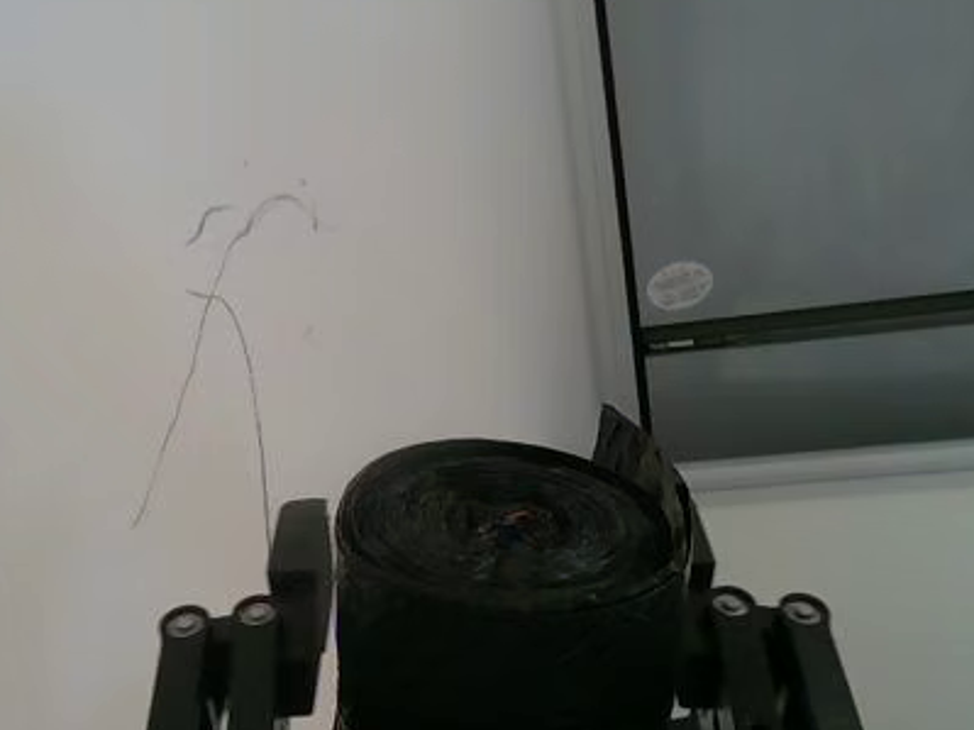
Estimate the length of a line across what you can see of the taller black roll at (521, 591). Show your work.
True size ≈ 5.1 cm
Opposite edges: (339, 596), (683, 587)
Size in the image = √((683 − 339)² + (596 − 587)²) = 344 px
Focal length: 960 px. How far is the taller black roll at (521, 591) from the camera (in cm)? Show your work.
Depth = focal length × true size / size in the image = 960 × 5.1 / 344 = 14.2 cm
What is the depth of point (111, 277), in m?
0.30
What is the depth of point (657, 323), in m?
1.03
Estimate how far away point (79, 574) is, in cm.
29.1
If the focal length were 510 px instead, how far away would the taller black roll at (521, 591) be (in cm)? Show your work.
Depth = focal length × true size / size in the image = 510 × 5.1 / 344 = 7.6 cm
